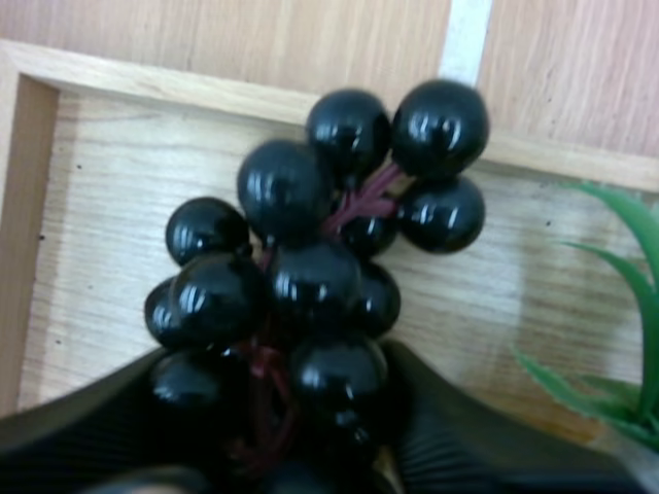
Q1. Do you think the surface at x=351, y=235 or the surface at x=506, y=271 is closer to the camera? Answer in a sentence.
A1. The surface at x=351, y=235 is closer to the camera.

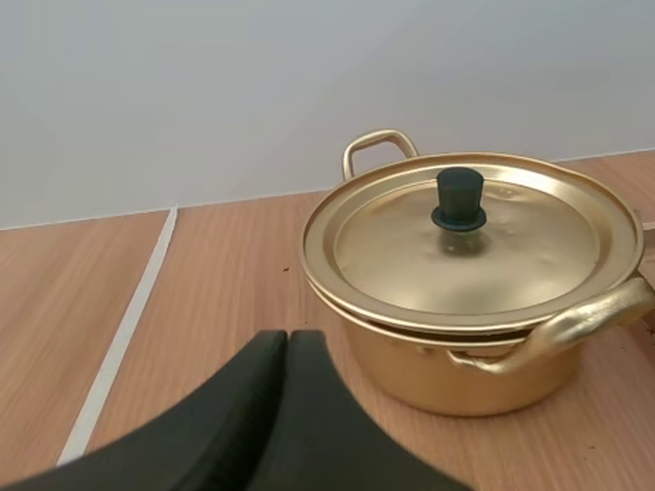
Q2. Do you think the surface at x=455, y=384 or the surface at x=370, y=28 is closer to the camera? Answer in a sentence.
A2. The surface at x=455, y=384 is closer to the camera.

